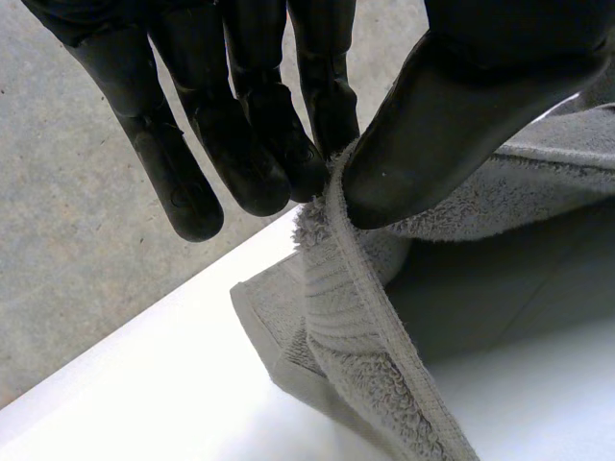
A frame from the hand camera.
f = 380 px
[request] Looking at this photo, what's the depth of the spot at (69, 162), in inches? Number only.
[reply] 22.2
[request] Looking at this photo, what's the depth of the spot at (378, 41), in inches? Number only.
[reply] 33.1
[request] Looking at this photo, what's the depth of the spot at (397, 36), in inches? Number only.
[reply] 34.1
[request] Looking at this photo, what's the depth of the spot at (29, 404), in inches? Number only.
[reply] 19.5
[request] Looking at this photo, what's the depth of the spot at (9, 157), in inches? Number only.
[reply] 20.8
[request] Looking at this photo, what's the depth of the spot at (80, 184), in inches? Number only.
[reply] 22.5
